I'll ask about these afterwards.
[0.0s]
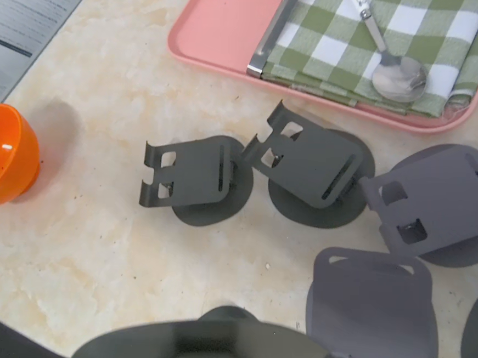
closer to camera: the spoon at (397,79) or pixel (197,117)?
The spoon at (397,79), I think.

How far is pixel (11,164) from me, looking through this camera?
Looks like 35.5 centimeters.

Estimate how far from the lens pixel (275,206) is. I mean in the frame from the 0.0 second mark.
Estimated at 31.2 centimeters.

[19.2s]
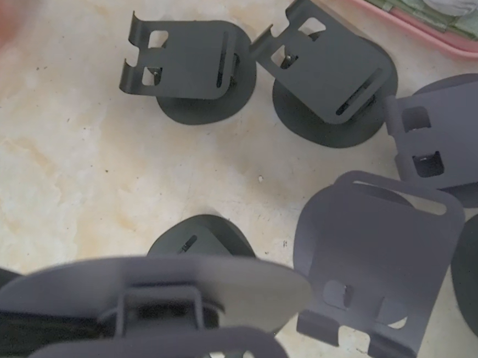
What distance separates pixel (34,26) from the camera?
About 31.8 centimeters.

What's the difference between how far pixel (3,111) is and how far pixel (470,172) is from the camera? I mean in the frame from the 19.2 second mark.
Just about 7.9 centimeters.

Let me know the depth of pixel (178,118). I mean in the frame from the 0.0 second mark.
Roughly 37.5 centimeters.

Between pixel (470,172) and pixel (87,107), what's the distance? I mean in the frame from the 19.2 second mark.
~27.5 centimeters

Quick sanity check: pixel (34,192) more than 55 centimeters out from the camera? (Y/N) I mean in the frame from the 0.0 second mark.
N

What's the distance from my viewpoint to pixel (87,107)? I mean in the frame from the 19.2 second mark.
29.5 centimeters from the camera.

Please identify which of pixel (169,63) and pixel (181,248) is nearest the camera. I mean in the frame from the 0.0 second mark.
Pixel (181,248), it seems.

